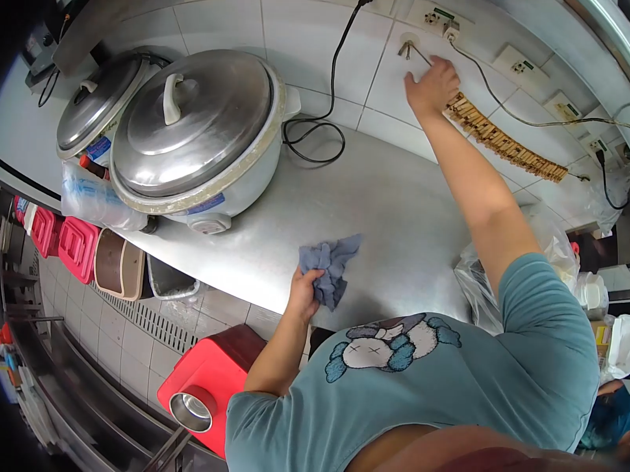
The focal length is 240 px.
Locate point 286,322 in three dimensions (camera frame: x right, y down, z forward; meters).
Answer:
(-0.062, 0.177, 0.477)

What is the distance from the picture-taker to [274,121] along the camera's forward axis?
421 millimetres

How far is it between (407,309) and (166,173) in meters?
0.664

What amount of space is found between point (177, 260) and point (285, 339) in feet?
1.292

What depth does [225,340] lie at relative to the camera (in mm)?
882

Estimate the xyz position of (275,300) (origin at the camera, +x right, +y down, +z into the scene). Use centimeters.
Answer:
(-10.7, 17.0, 61.9)

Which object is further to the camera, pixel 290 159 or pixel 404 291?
pixel 290 159

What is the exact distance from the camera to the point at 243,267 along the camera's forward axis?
2.058 ft

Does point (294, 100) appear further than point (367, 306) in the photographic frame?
No

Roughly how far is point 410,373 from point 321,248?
1.209 ft

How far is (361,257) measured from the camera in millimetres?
648

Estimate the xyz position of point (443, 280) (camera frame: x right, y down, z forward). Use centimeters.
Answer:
(37.6, 13.4, 63.8)

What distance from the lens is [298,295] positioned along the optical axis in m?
0.488

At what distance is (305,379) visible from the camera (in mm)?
272

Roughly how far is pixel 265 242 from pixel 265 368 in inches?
13.10

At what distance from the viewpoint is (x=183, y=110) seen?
14.46 inches

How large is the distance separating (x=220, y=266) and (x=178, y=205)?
274 mm

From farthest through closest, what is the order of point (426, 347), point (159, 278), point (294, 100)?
point (159, 278) > point (294, 100) > point (426, 347)

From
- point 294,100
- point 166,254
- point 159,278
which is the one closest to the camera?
point 294,100

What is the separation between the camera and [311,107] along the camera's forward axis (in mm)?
671

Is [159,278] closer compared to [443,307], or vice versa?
[443,307]

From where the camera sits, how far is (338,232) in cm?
65.7

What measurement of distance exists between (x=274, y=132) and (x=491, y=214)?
0.391 metres
